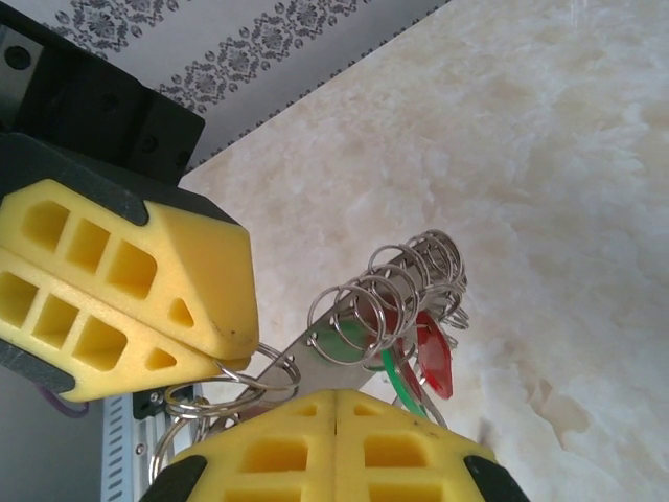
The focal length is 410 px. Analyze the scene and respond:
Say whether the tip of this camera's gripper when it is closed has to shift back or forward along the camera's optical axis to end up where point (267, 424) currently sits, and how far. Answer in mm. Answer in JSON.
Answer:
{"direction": "back", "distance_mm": 20}

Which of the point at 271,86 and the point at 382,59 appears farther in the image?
the point at 271,86

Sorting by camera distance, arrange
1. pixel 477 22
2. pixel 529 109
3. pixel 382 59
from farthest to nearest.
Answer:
pixel 382 59
pixel 477 22
pixel 529 109

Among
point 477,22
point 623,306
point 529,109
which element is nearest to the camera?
point 623,306

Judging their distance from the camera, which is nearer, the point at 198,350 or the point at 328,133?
the point at 198,350

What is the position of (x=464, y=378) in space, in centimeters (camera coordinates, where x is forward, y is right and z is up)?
(31.7, 10.1, -9.5)

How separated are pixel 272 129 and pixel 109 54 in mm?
233

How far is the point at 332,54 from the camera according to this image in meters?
0.643

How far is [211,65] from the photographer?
595 millimetres

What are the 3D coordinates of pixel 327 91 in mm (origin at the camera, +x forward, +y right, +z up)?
(593, -10, 237)

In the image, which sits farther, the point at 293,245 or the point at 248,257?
the point at 293,245

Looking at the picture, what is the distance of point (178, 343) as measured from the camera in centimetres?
9.1

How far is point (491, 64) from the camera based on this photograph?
0.480 metres

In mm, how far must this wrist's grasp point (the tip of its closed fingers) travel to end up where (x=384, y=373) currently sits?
261

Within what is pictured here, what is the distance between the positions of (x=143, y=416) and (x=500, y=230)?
15.56 inches

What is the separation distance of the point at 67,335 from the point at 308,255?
352mm

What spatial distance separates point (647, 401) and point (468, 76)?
1.250 feet

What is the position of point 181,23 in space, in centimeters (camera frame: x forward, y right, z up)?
(54.5, -20.5, 31.0)

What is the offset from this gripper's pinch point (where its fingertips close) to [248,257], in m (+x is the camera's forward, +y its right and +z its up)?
(0.020, -0.024, 0.035)

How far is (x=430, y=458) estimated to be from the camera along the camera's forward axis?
0.065m

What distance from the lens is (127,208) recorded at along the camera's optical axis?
0.090 metres

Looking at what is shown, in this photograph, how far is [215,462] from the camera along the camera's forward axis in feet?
0.202

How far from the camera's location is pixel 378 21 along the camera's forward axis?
0.629 meters

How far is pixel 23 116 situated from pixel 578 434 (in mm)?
332

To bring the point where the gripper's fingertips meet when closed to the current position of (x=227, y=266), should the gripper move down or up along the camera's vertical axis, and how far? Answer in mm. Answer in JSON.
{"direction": "up", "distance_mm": 33}

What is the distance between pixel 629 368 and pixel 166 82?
0.634 metres

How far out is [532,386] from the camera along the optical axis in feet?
0.966
